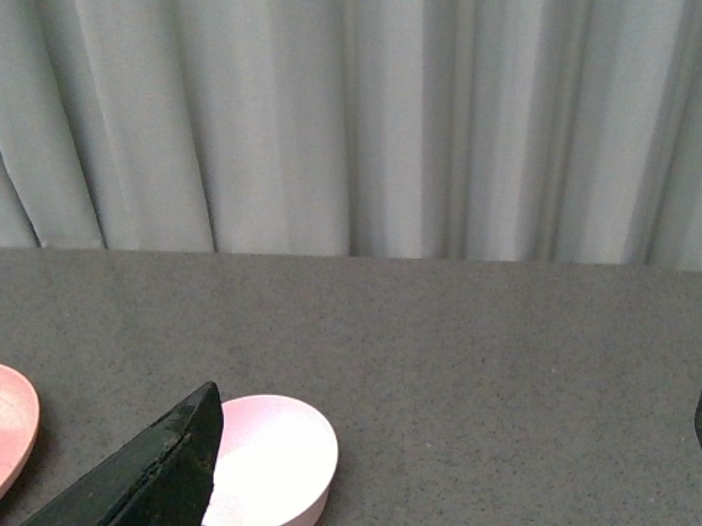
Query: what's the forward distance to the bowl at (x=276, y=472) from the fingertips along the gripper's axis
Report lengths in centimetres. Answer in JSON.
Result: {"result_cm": 22.9}
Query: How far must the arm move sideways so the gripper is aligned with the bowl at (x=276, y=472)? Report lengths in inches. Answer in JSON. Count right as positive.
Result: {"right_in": -4.1}
